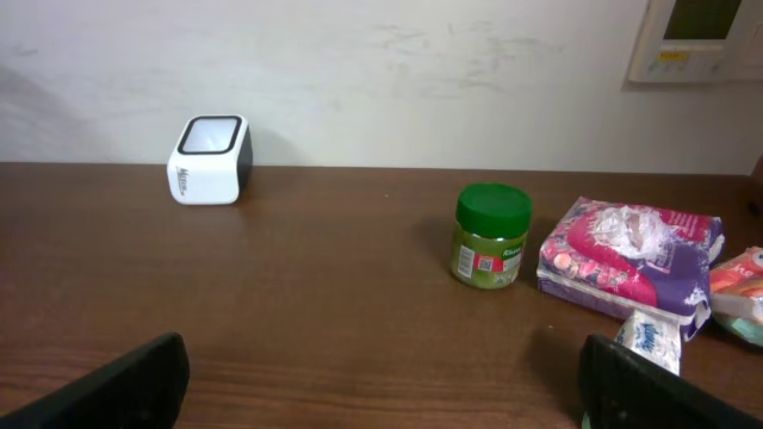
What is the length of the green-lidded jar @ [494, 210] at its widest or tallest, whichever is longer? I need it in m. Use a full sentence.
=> Measured along its longest side, the green-lidded jar @ [494, 210] is about 0.098 meters.
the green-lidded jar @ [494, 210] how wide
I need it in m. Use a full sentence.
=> The width of the green-lidded jar @ [494, 210] is 0.061 meters.
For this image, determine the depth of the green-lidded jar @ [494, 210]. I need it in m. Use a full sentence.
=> In camera coordinates, the green-lidded jar @ [494, 210] has a depth of 0.332 meters.
